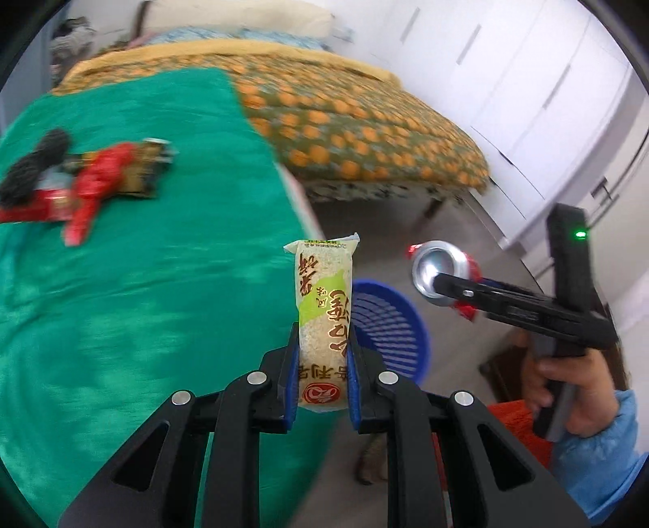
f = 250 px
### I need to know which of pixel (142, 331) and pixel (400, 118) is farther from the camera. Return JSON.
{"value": "pixel (400, 118)"}

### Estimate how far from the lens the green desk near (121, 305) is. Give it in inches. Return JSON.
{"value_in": 5.1}

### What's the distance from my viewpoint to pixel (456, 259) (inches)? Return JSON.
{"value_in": 7.6}

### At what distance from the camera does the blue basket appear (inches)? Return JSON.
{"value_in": 22.3}

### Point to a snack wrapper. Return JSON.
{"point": [324, 321]}

